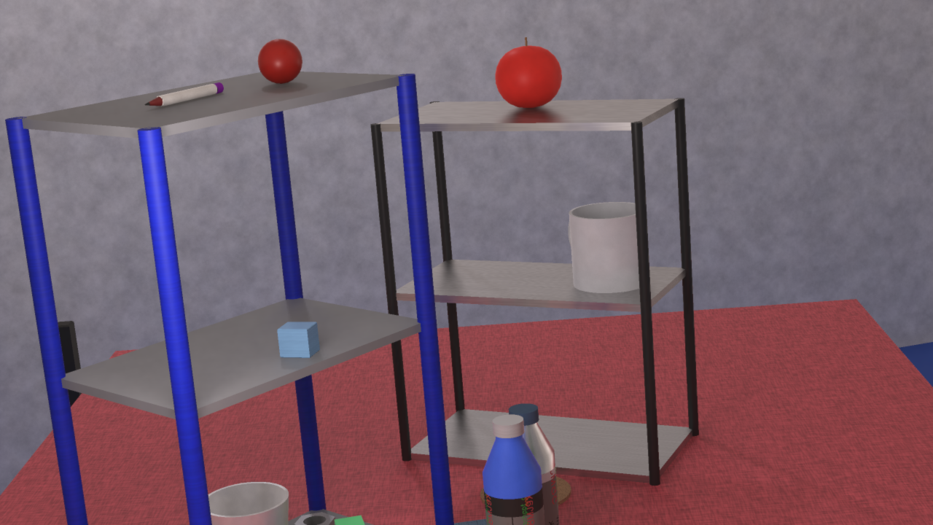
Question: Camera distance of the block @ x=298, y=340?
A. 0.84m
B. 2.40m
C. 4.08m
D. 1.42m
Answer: D. 1.42m

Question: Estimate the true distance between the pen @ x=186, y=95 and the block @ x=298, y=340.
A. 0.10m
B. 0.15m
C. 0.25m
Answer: C. 0.25m

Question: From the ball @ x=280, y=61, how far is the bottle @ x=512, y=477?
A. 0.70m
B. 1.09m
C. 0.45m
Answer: C. 0.45m

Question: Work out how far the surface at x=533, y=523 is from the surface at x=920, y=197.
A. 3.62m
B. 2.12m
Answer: A. 3.62m

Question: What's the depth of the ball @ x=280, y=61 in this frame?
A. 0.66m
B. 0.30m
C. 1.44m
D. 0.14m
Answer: C. 1.44m

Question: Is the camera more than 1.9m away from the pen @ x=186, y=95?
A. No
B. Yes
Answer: A. No

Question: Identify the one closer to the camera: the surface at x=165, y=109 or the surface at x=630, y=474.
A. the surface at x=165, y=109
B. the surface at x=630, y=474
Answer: A. the surface at x=165, y=109

